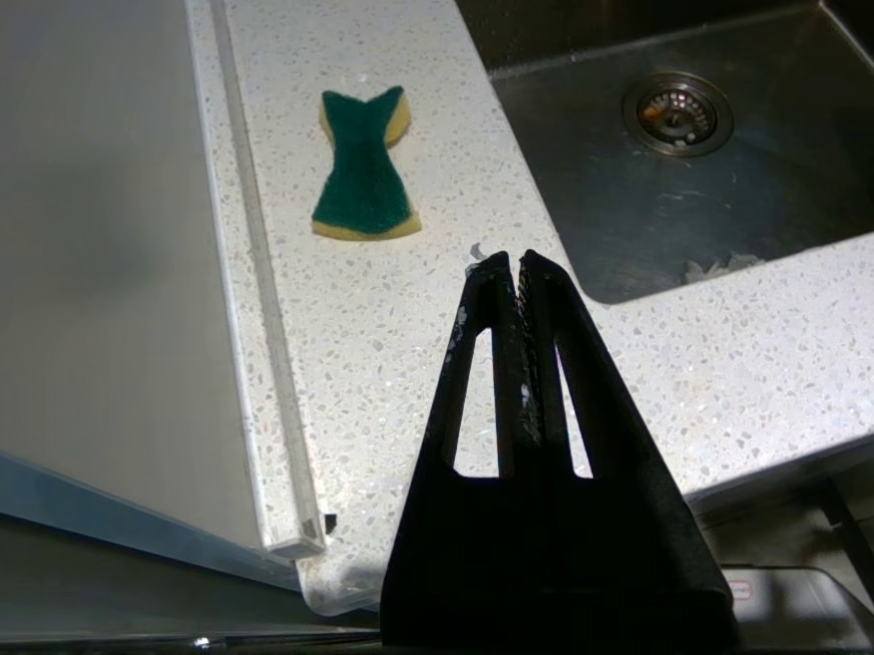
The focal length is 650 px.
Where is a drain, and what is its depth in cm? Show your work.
Location: (678, 118)
Endpoints: (624, 114), (731, 114)
Apparent size = 731 - 624 = 107 px
True size ≈ 11.3 cm
Distance from the camera = focal length × true size / apparent size = 650 × 11.3 / 107 = 68.6 cm
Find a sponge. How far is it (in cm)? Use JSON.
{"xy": [363, 212], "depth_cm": 34.9}
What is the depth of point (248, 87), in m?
0.388
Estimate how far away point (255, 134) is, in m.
0.372
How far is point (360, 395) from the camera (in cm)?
30.9
